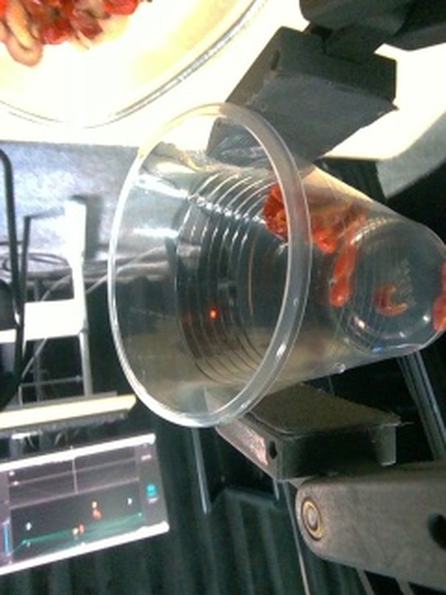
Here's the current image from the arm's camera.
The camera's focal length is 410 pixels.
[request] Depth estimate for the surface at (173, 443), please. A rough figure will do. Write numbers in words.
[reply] One hundred eighty centimetres
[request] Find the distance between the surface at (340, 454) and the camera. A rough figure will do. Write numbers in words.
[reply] Eight centimetres
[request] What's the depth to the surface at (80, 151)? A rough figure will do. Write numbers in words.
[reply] One hundred twenty-eight centimetres
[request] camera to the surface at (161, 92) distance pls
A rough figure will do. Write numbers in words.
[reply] Nineteen centimetres
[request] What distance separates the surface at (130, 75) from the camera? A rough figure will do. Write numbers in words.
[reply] Nineteen centimetres
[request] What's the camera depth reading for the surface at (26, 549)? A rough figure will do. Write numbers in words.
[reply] One hundred thirty-six centimetres
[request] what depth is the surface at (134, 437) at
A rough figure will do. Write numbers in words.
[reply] One hundred fifty-five centimetres
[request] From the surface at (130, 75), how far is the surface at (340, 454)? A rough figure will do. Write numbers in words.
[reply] Nineteen centimetres
